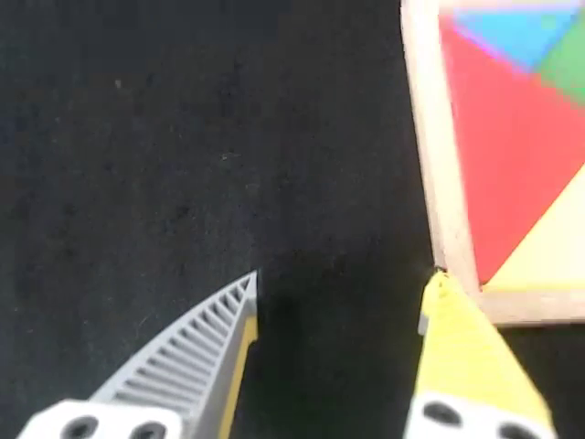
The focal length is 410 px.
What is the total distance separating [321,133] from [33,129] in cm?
10.0

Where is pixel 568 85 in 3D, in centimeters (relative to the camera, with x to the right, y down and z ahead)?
(9.5, -4.3, 13.9)

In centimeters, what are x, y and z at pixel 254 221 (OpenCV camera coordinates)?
(-0.9, 0.2, 13.9)

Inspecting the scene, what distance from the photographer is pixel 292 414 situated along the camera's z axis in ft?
0.43

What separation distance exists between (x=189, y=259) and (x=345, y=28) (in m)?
0.10

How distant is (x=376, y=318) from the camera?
134 millimetres

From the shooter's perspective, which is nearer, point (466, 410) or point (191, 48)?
point (466, 410)

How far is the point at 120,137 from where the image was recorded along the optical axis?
0.473 feet

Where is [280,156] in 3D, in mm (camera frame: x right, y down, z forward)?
(-1, -20, 141)

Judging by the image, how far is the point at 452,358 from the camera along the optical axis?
0.09 metres

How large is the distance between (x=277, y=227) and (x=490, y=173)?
0.07 m

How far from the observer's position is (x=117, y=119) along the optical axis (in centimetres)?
14.5

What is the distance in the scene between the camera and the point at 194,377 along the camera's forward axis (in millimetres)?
85

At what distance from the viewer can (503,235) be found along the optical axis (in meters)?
0.13

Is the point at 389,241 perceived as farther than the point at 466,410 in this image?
Yes

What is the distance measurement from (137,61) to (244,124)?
4.5cm

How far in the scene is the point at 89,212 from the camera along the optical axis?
141 mm

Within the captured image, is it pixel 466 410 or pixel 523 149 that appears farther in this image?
pixel 523 149

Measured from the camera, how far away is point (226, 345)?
94 millimetres

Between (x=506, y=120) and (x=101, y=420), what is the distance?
0.14 metres

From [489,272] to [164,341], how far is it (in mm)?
100
